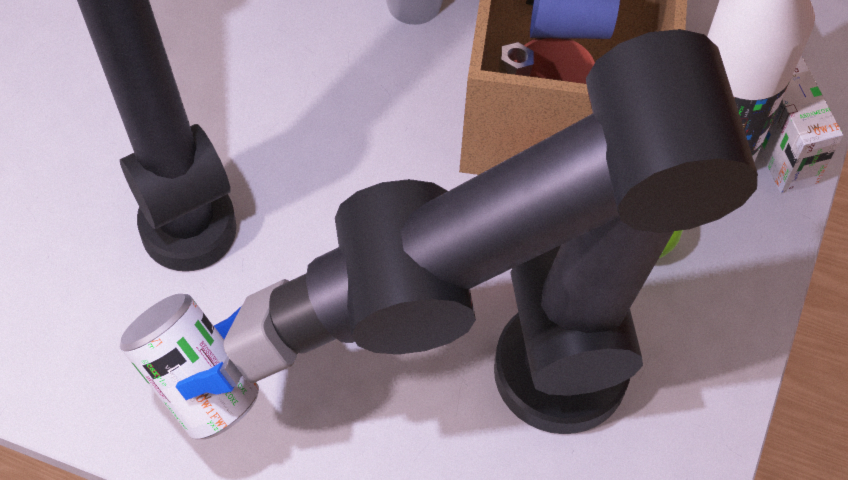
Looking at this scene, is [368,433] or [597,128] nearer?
[597,128]

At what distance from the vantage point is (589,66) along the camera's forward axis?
1430 mm

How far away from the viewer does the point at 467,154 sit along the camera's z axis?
1.430m

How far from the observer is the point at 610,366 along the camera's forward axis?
121.9cm

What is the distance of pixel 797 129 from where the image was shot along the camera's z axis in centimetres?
138.5

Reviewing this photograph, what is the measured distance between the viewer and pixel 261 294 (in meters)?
1.192

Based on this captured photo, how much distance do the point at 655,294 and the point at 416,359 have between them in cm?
25.0

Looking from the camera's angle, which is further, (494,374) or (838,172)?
(838,172)

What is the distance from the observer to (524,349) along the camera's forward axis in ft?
4.363

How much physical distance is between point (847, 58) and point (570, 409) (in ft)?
1.788

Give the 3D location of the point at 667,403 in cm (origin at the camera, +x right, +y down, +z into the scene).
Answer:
(23.4, 15.7, 134.5)

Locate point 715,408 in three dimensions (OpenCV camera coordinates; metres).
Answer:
(0.280, 0.162, 1.344)

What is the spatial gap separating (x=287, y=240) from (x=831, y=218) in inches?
55.63

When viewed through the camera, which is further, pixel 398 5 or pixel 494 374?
pixel 398 5

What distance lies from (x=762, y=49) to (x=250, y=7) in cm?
58.7

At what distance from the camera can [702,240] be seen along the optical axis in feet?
4.696

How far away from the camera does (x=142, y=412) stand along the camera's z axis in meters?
1.327

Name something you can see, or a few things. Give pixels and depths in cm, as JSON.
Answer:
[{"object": "nut", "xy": [517, 55], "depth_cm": 141.4}]
